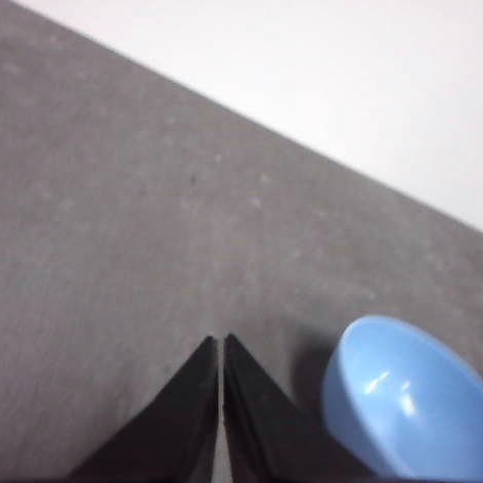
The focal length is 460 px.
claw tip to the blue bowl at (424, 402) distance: 27 centimeters
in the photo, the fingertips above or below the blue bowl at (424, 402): above
